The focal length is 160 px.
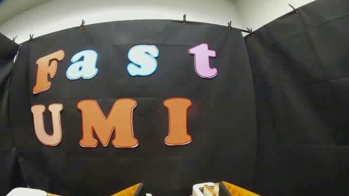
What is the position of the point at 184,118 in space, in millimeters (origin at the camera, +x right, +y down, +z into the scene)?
(57, 135, 882)

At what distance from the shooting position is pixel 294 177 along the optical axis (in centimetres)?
52.9

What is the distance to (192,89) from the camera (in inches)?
36.35

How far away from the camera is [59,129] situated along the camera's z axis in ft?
2.43

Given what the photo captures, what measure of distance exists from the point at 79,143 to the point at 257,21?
1813 mm

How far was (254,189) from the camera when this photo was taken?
761mm

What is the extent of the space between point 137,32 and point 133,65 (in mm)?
280

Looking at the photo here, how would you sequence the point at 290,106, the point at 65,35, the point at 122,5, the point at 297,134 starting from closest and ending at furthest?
1. the point at 297,134
2. the point at 290,106
3. the point at 65,35
4. the point at 122,5

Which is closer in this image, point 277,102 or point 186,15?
point 277,102

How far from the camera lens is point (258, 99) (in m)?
0.94

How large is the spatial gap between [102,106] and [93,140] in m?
0.23

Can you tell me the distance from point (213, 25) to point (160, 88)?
719 millimetres

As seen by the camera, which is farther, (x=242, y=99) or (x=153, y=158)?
(x=242, y=99)

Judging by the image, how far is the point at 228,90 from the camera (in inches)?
37.91

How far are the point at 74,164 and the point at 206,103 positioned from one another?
939mm

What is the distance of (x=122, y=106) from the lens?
829 mm

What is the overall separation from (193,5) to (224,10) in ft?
1.25

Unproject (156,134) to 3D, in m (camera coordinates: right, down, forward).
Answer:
(-0.101, 0.231, 0.839)

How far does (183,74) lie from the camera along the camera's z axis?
3.055 feet

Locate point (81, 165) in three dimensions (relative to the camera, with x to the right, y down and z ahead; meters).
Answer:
(-0.575, 0.437, 0.727)

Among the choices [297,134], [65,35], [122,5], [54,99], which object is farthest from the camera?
[122,5]

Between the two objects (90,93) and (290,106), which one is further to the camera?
(90,93)

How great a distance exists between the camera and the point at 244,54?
1.05 metres
